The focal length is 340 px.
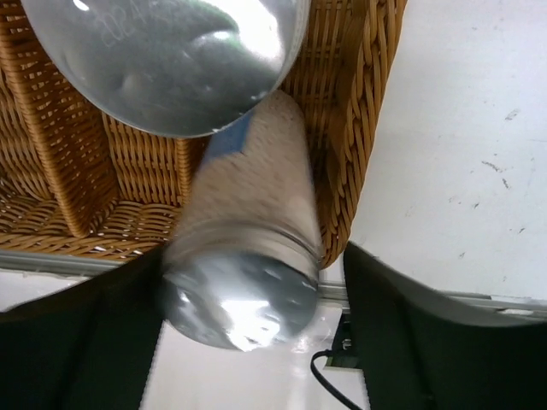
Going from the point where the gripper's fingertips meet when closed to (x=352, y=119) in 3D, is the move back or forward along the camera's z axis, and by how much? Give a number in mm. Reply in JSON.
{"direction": "forward", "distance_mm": 26}

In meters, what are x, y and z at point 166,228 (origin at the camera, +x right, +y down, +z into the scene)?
(-0.083, 0.014, 0.260)

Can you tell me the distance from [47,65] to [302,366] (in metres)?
0.41

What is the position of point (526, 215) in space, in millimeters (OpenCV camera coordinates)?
(208, 5, 272)

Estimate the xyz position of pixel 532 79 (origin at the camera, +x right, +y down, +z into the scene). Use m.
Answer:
(0.164, -0.083, 0.211)

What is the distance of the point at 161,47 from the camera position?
0.221 feet

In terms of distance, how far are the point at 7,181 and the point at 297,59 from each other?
10.02 inches

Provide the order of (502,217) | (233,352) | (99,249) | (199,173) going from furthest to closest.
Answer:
(233,352) → (502,217) → (99,249) → (199,173)

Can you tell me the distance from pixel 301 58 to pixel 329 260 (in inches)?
5.26

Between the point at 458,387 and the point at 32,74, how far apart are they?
0.23 metres

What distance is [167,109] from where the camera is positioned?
7.6cm

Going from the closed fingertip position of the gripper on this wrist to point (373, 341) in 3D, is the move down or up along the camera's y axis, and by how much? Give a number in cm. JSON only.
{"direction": "down", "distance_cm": 2.4}

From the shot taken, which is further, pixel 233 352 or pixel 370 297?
pixel 233 352

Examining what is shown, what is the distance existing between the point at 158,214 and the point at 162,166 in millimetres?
39

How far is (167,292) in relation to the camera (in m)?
0.11

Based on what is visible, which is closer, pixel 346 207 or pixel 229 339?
pixel 229 339

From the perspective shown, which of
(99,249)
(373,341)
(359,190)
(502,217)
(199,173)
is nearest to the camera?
(373,341)

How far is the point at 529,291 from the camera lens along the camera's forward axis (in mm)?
324

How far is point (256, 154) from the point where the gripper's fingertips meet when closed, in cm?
4.1

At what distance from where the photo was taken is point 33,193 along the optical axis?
281mm

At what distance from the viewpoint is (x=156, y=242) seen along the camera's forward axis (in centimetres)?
24.8

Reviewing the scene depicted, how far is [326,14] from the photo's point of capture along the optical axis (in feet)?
0.63

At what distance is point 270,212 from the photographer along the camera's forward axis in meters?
0.11

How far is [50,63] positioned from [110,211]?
0.12m

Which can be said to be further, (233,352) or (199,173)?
(233,352)

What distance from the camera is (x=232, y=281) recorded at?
102mm

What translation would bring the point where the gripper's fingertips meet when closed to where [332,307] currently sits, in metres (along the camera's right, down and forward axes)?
(0.069, 0.087, 0.205)
